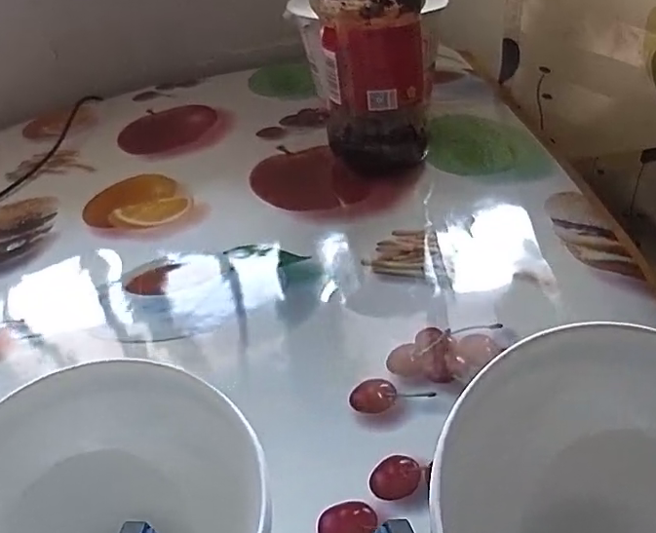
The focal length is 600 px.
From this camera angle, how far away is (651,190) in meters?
0.430

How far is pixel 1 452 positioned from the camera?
0.166 meters

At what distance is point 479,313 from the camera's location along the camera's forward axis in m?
0.270

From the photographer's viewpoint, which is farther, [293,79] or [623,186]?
[293,79]

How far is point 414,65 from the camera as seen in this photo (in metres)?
0.339

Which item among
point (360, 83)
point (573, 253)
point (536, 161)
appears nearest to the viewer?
point (573, 253)

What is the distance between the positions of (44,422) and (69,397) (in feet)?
0.040

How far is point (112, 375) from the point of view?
178 mm

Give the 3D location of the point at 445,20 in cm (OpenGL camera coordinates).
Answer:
(11.8, 24.3, -54.6)

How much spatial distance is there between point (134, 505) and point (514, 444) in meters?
0.115

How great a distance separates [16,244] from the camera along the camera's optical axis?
36.0 centimetres

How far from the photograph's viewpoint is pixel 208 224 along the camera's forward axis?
1.140 ft

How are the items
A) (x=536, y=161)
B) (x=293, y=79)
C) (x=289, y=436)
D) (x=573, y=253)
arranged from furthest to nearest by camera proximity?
(x=293, y=79), (x=536, y=161), (x=573, y=253), (x=289, y=436)

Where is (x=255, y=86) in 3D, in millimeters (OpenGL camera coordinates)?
(-60, 161, -514)

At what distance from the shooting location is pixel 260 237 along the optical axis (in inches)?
13.09

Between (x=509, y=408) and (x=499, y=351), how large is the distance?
105 millimetres

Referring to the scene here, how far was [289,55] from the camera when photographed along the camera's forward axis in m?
0.558

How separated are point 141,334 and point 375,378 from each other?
116mm

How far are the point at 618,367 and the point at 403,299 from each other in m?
0.136

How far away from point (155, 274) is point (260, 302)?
67mm

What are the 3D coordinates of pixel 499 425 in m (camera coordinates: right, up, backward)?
(0.045, -0.040, -0.147)

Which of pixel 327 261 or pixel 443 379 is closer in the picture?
pixel 443 379

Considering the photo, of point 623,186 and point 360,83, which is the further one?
point 623,186
